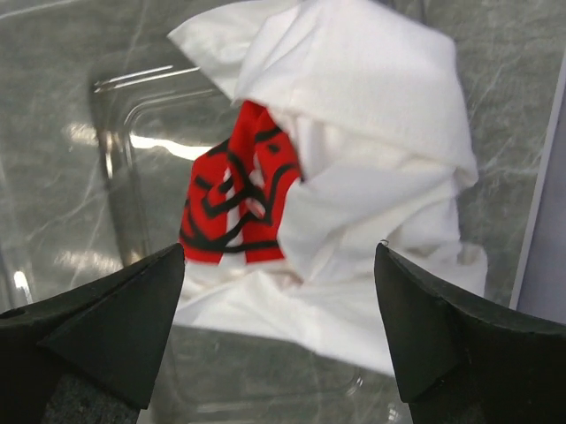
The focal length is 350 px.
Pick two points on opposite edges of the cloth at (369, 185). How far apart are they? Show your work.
Physical span ≈ 19.2 cm
Edges: (189, 189), (471, 184)
Span in pixels = √((471 − 189)² + (189 − 184)²) = 282 px
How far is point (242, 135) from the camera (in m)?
0.225
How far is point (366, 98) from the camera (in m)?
0.193
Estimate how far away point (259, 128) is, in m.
0.220
